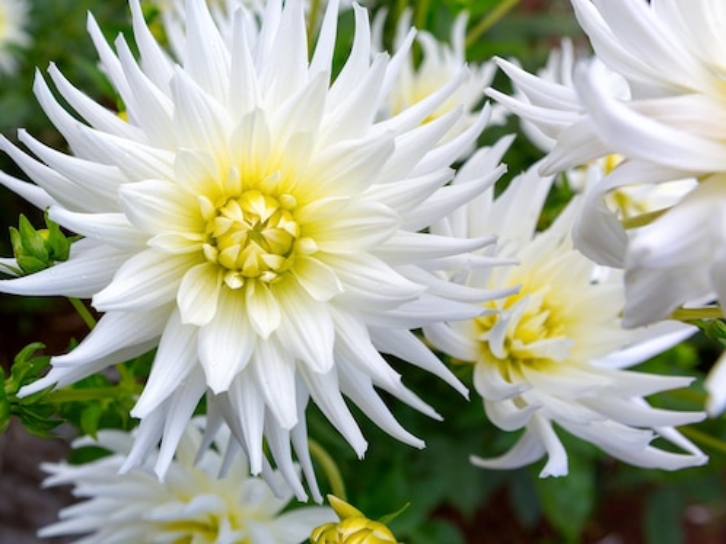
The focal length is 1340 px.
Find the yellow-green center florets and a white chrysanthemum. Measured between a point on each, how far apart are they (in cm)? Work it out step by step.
Yellow-green center florets: pixel (252, 236), depth: about 35.5 cm
White chrysanthemum: pixel (251, 225), depth: about 35.4 cm
Difference in the image plane: about 0.3 cm
Depth difference = 35.5 - 35.4 = 0.1 cm
Total distance = sqrt(difference in the image plane^2 + depth difference^2) = sqrt(0.3^2 + 0.1^2) = 0.3 cm
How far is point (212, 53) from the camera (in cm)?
36.1
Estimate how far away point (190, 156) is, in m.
0.34
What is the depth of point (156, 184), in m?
0.34
